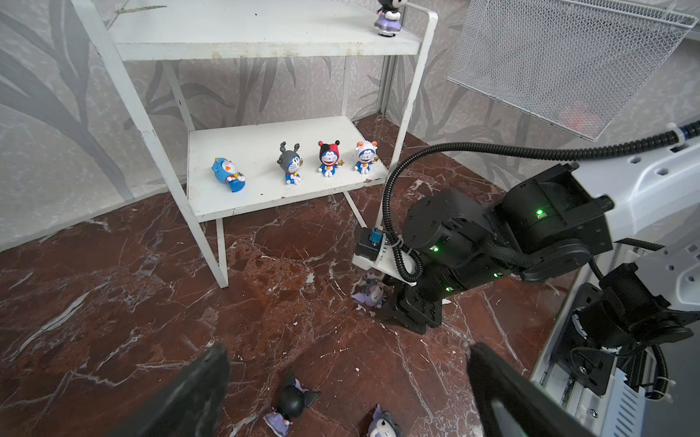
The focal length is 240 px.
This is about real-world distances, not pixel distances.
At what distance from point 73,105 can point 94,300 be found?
31.0 cm

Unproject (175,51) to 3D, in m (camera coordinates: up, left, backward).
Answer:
(0.123, 0.137, -0.194)

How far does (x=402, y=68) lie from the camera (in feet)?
2.73

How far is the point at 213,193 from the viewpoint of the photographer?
1.080 feet

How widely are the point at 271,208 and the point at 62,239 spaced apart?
1.212 ft

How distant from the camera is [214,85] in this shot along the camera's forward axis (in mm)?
546

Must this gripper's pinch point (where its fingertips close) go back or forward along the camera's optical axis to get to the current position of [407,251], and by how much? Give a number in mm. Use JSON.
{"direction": "forward", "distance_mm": 217}

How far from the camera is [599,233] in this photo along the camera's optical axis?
198 millimetres

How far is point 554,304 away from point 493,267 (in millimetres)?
334

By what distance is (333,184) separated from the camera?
14.45 inches

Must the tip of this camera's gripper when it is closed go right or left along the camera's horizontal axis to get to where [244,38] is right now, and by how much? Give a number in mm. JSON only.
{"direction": "left", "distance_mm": 90}

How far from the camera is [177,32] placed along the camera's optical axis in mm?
205

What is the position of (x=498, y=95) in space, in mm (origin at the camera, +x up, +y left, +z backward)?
(262, -346, -566)

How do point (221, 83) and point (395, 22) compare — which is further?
point (221, 83)

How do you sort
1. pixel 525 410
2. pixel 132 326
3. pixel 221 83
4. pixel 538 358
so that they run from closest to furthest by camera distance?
1. pixel 525 410
2. pixel 132 326
3. pixel 538 358
4. pixel 221 83

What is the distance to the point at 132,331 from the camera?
0.36 metres

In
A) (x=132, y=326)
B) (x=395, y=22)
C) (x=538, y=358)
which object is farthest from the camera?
(x=538, y=358)

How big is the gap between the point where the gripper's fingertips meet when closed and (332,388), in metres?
0.30

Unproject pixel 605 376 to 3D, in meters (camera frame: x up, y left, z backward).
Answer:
(-0.226, -0.389, -0.371)

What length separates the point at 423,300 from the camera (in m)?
0.33

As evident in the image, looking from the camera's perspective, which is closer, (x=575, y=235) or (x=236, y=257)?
(x=575, y=235)

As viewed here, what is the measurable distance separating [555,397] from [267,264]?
0.50m

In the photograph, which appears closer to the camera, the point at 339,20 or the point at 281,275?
the point at 339,20

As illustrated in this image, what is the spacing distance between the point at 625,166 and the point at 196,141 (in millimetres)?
514

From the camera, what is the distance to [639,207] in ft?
0.60

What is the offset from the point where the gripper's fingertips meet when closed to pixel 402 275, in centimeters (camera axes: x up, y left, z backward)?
(-1.7, -6.8, -21.3)

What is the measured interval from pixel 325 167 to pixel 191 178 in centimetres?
18.8
